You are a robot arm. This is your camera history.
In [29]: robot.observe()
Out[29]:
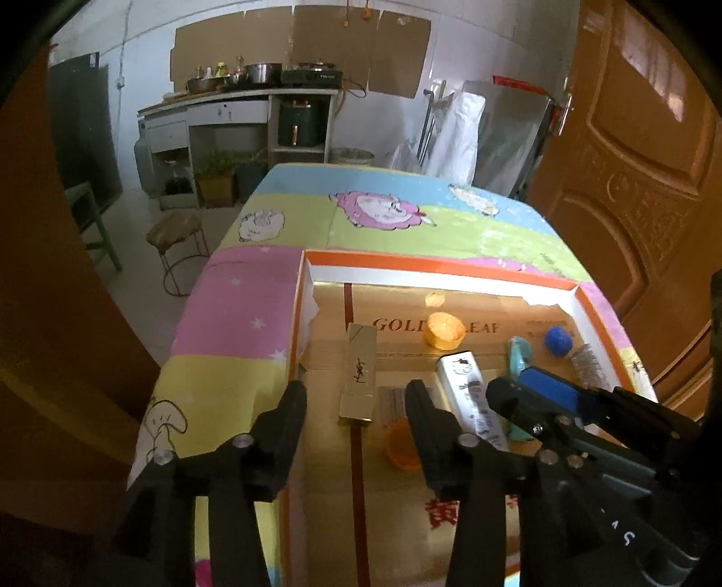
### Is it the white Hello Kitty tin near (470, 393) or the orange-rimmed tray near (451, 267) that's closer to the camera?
The white Hello Kitty tin is closer to the camera.

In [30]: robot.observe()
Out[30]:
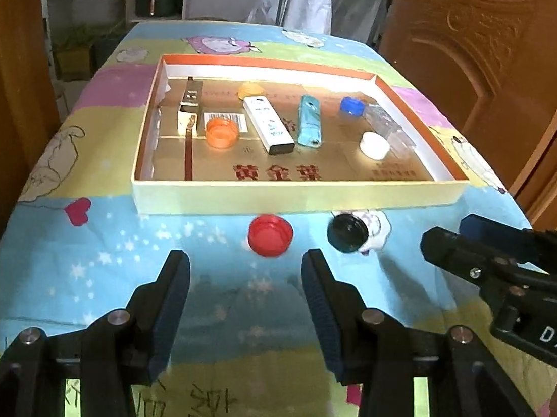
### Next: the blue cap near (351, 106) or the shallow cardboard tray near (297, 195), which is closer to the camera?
The shallow cardboard tray is in front.

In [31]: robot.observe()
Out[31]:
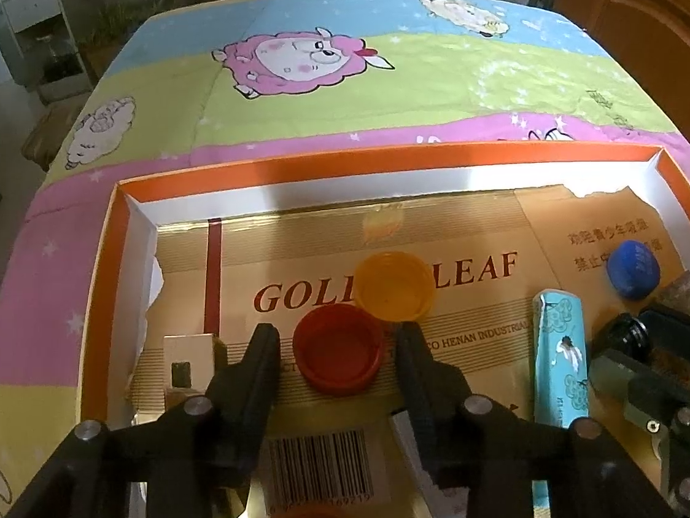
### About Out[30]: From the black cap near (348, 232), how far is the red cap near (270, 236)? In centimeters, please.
About 5.7 cm, straight-line.

